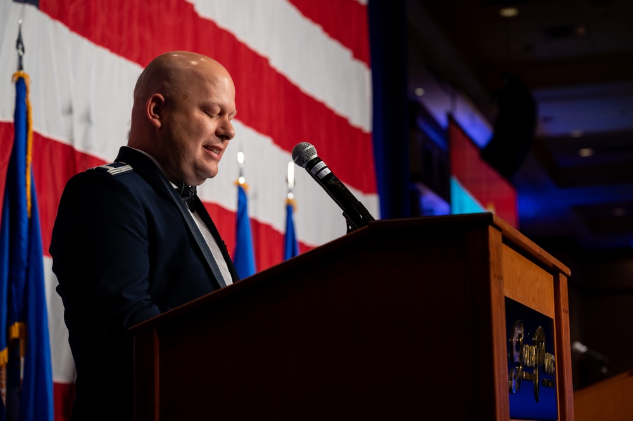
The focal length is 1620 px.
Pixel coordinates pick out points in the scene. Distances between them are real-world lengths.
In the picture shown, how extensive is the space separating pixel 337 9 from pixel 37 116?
12.6 feet

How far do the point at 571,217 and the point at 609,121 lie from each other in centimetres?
892

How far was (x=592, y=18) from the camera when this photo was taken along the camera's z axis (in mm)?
15187

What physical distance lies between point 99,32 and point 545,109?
50.3 feet

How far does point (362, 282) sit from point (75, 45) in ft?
8.60

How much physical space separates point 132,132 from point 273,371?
1351 mm

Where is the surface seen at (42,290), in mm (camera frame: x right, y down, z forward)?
(-684, 199, 4043)

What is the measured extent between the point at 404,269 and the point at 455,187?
43.7 ft

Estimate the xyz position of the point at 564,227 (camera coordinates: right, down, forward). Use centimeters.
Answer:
(474, 33, 3103)

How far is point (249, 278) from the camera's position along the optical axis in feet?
7.16

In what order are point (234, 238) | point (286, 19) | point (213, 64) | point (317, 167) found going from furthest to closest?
1. point (286, 19)
2. point (234, 238)
3. point (213, 64)
4. point (317, 167)

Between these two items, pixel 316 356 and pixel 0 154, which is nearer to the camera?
pixel 316 356

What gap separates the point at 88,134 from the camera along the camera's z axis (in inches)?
182

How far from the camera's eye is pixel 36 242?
407 cm

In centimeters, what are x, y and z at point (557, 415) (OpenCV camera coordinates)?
(42, 36, 282)

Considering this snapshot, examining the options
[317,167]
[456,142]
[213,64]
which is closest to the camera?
[317,167]

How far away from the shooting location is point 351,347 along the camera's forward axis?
6.99 feet

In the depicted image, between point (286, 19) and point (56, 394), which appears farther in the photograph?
point (286, 19)

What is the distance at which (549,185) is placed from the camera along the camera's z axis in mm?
24953

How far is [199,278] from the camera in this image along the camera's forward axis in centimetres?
292

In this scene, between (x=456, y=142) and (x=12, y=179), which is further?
(x=456, y=142)

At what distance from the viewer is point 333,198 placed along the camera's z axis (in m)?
2.84

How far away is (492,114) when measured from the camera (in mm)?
20219
